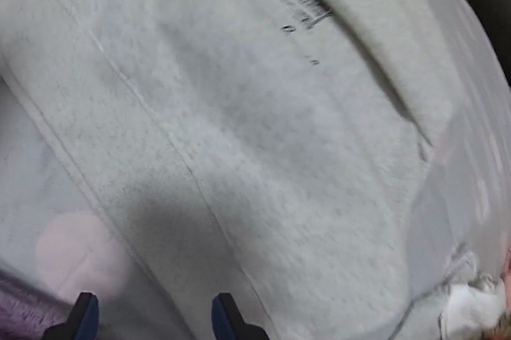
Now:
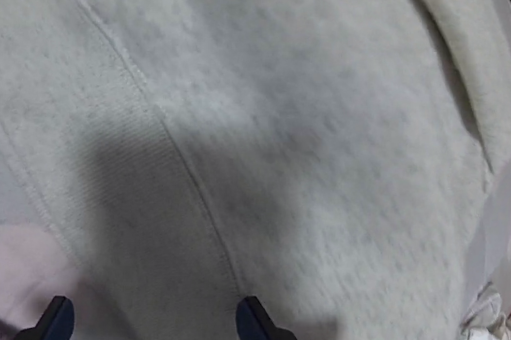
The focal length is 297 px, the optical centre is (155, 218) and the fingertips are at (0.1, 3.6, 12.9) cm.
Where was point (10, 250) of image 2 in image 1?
[66, 232]
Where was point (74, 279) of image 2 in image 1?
[115, 247]
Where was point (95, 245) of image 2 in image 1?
[129, 218]
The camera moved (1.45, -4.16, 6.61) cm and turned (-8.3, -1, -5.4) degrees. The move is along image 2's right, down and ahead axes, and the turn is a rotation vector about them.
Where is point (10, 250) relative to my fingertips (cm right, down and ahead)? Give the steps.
In image 1: (66, 232)
Lens distortion: significant, but it mostly cancels in the depth
With the camera's turn undone = (66, 232) rotated by (8.3, 1, 5.4) degrees = (72, 181)
Shift in y = 181 - 250 = -69 px
Pixels from centre = 181 - 218 = -37 px
Depth = (focal length × move down - pixels from centre × move ahead) / shift = (297 × (-4.16) - (-37) × 6.61) / (-69) = (-1235.52 - (-244.57)) / (-69) = -990.95 / (-69) = 14.4 cm
Right of the camera ≈ -7.7 cm
Down from the camera ≈ 1.7 cm
From the fingertips = (right, down, depth) - fingertips = (-7.7, 1.7, 14.4) - (0.1, 3.6, 12.9) = (-7.8, -1.9, 1.5) cm
Between the fingers? no
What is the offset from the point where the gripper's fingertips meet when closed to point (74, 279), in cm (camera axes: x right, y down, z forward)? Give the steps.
In image 1: (115, 247)
Lens distortion: small
With the camera's turn undone = (115, 247) rotated by (8.3, 1, 5.4) degrees = (120, 200)
Shift in y = 200 - 279 = -79 px
Pixels from centre = 200 - 218 = -18 px
Depth = (focal length × move down - pixels from centre × move ahead) / shift = (297 × (-4.16) - (-18) × 6.61) / (-79) = (-1235.52 - (-118.98)) / (-79) = -1116.54 / (-79) = 14.1 cm
Right of the camera ≈ -4.0 cm
Down from the camera ≈ 3.0 cm
From the fingertips = (right, down, depth) - fingertips = (-4.0, 3.0, 14.1) - (0.1, 3.6, 12.9) = (-4.1, -0.6, 1.2) cm
Between the fingers? maybe
